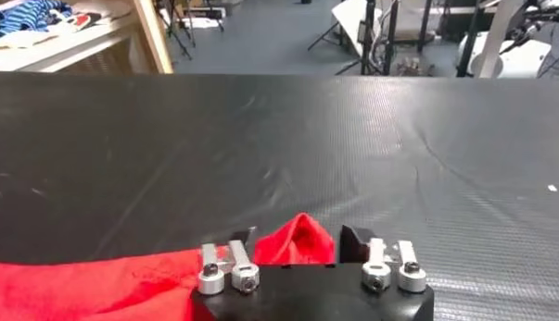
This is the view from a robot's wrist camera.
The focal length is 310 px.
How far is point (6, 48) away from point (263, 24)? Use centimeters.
It comes to 394.0 cm.

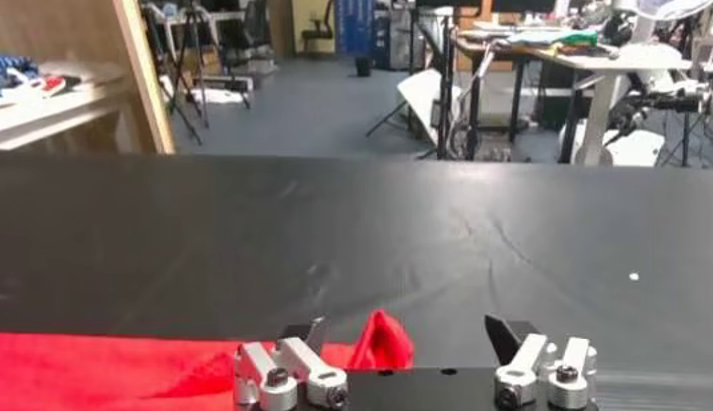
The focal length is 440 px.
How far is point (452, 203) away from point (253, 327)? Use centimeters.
It comes to 23.6 cm.

